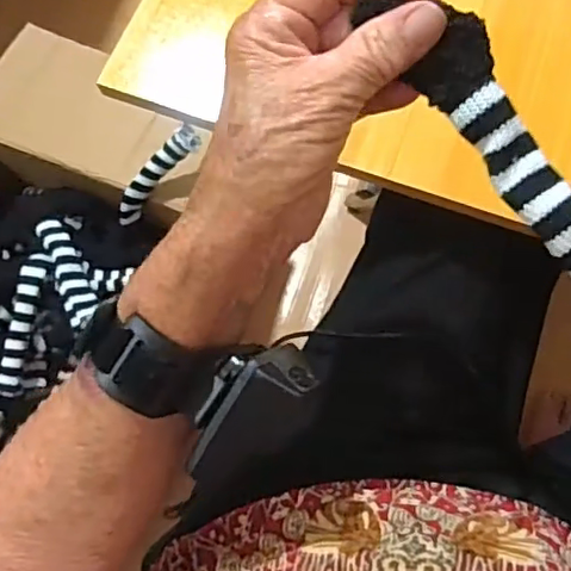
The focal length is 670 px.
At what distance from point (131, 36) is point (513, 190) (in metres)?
0.282

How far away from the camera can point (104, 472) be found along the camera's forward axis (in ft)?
0.991

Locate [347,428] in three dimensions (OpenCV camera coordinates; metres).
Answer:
(0.039, 0.086, 0.421)

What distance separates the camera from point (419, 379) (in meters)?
0.415

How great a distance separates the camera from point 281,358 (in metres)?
0.294

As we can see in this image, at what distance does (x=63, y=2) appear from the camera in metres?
1.059

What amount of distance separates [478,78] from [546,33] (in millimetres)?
205

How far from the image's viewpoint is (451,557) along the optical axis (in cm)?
31.7

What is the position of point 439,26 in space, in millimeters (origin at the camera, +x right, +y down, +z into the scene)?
(60, -100, 248)

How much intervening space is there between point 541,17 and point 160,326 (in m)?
0.318

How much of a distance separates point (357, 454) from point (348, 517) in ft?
0.219

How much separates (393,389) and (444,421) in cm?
3.6

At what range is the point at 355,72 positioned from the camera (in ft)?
0.814

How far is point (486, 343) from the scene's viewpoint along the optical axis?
43.1 centimetres

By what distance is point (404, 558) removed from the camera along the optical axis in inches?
12.55

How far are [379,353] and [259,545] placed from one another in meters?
0.128

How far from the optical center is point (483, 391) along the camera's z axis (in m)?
0.426

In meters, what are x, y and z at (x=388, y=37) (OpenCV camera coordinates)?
(0.040, -0.097, 0.251)
